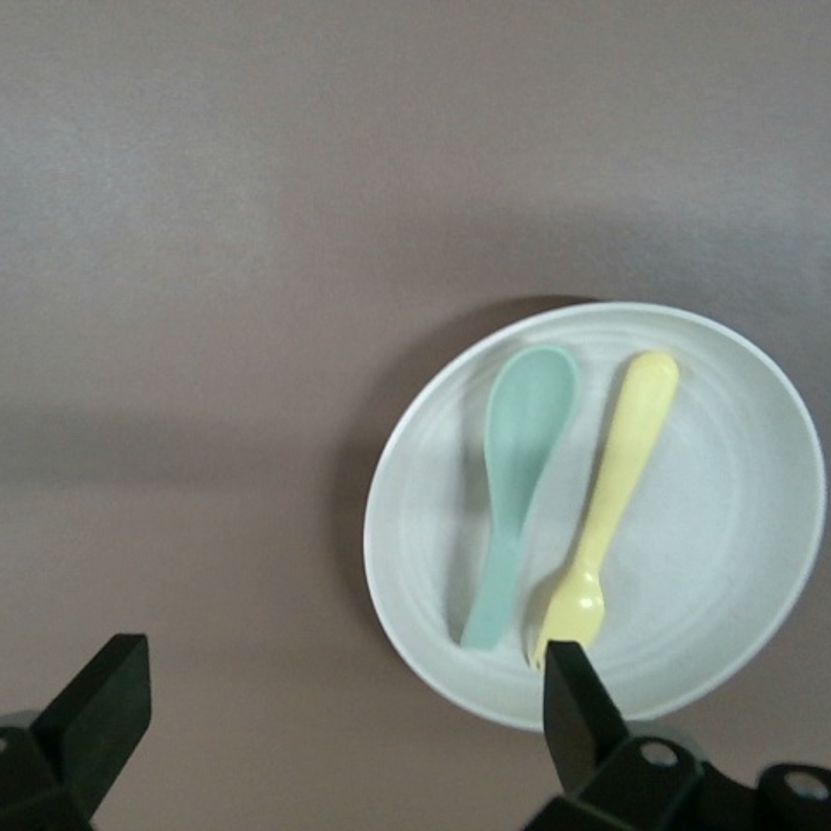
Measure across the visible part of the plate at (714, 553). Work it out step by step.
Physical span: about 20.1 cm
Edge pixels: (364, 538), (824, 488)
Apparent span = sqrt((824 - 364)^2 + (538 - 488)^2) = 463 px
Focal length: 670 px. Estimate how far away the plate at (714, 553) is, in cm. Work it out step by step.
Depth = focal length * physical span / apparent span = 670 * 20.1 / 463 = 29.1 cm
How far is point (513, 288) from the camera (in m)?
0.28
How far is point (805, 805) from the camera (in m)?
0.09
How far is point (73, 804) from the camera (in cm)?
8.5
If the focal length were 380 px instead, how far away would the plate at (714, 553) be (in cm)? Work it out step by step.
Depth = focal length * physical span / apparent span = 380 * 20.1 / 463 = 16.5 cm
